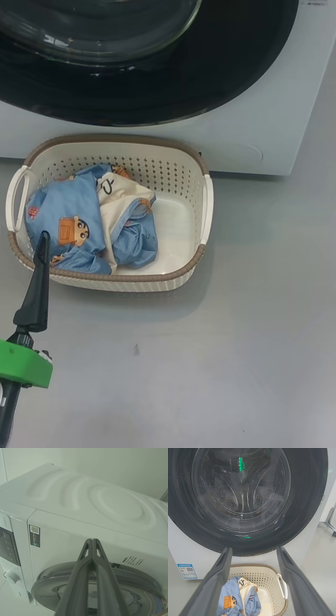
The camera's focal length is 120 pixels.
Question: camera distance: the point at (113, 547) less than the machine @ (116, 506)?
Answer: Yep.

Question: How far does the door @ (144, 588) lie from the point of view of this shot? Measure in cm.
Answer: 25.7

Question: Distance of the point at (105, 511) from the lens? Measure in cm.
Answer: 33.5

Question: Out of the point at (131, 512) and the point at (161, 540), which is closer in?
Answer: point at (161, 540)

Question: What is the distance between the camera and the point at (65, 551)? Measure in cm.
Answer: 27.2

Question: Check whether the distance from the camera to the point at (139, 545) is below 20 cm.
Answer: Nope.

Question: What's the camera's distance to the point at (34, 544)? Measure in cm.
Answer: 27.1

